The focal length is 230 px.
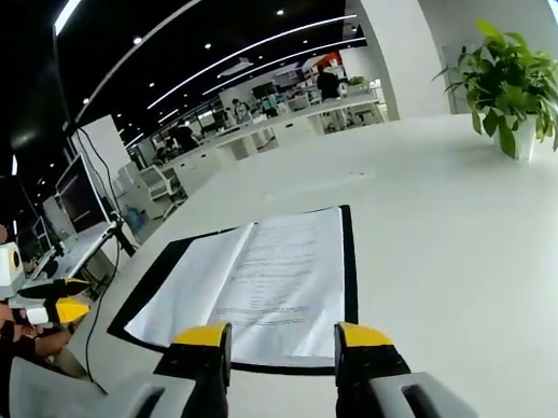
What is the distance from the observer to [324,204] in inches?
18.60

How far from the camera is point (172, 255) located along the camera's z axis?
0.517m

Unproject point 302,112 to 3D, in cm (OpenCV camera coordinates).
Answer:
(29.2, -122.5, 269.4)

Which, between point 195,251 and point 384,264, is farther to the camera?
point 195,251

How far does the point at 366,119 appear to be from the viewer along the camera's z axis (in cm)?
385.3

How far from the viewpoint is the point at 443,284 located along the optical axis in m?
0.206

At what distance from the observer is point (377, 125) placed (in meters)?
0.957

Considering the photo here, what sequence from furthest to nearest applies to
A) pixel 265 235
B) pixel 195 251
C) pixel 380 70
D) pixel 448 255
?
pixel 380 70, pixel 195 251, pixel 265 235, pixel 448 255

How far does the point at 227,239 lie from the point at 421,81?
9.280 feet

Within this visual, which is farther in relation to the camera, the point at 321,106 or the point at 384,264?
the point at 321,106

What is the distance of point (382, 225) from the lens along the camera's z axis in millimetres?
345

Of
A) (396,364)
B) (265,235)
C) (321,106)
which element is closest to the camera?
(396,364)

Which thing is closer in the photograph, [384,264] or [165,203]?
[384,264]

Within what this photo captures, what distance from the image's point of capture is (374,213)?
1.251ft

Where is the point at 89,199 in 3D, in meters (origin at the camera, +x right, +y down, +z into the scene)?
(-0.577, -0.043, 0.519)

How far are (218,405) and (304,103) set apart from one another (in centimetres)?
398.0

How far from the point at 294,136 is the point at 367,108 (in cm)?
208.3

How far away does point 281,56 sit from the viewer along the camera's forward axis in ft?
18.209

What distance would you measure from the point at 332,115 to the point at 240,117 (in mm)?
2504

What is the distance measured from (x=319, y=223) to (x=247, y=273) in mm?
154

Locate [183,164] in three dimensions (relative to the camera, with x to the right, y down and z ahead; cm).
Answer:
(-124.8, -60.7, 278.0)

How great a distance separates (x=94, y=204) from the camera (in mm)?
519

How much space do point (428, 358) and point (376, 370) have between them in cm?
15.8
